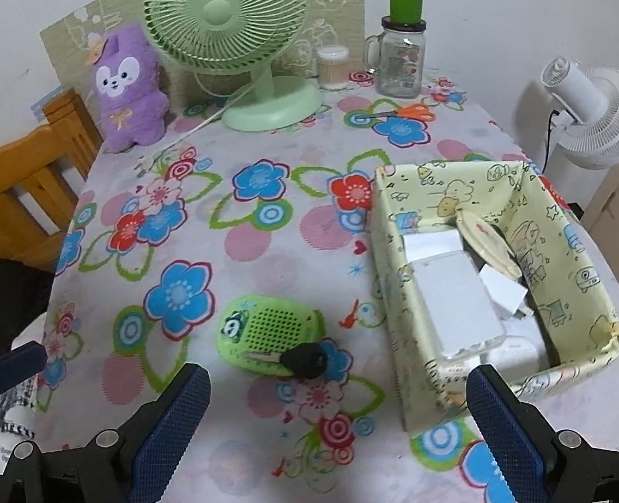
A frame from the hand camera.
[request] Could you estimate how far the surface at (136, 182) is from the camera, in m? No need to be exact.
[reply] 0.47
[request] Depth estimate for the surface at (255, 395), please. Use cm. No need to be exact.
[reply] 27
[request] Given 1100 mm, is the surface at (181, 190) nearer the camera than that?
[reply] Yes
